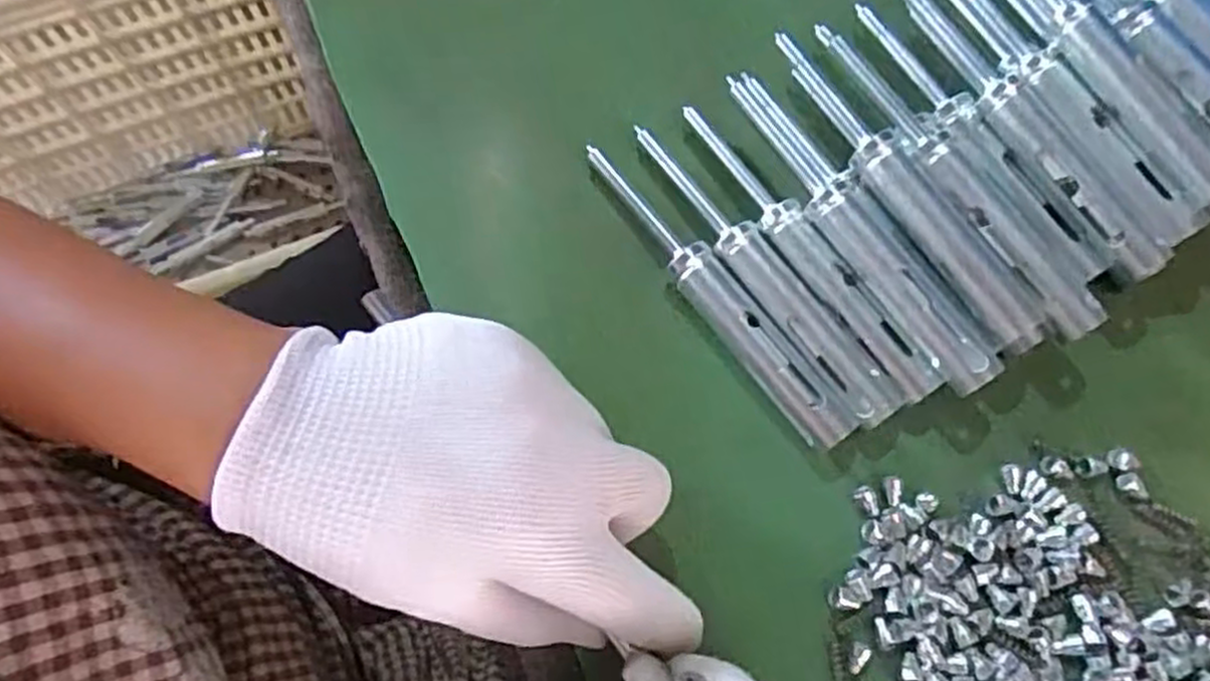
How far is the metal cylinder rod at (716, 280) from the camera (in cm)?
29.6
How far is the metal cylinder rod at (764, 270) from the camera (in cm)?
29.9
